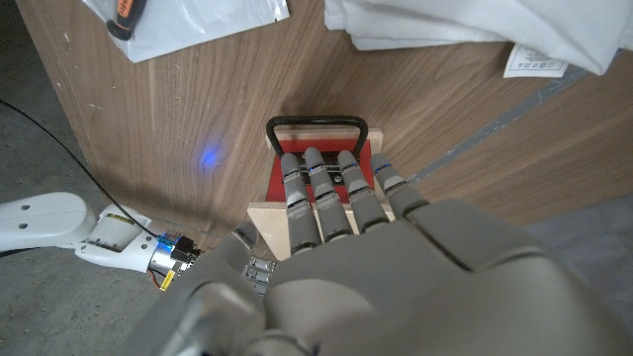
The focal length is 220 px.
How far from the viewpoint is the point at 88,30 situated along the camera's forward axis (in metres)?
0.21

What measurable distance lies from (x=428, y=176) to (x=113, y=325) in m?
0.82

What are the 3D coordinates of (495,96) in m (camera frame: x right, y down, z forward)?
(0.188, -0.082, 0.225)

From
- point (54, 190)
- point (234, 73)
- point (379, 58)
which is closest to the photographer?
point (379, 58)

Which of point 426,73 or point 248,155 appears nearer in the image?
point 426,73

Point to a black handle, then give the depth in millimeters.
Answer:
(316,120), 207 millimeters

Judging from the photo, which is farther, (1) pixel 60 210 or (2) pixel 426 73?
(1) pixel 60 210

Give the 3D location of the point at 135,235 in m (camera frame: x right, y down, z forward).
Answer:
(-0.284, 0.077, 0.353)

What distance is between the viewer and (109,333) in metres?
0.57

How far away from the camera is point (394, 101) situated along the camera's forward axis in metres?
0.24

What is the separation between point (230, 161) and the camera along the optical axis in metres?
0.34

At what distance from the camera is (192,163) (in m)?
0.35

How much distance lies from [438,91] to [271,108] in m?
0.18

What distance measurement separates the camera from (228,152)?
0.33 m

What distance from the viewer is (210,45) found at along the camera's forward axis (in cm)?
21.1

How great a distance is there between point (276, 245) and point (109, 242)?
0.26 m

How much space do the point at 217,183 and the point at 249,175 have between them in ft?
0.24

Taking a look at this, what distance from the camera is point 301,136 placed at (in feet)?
0.90
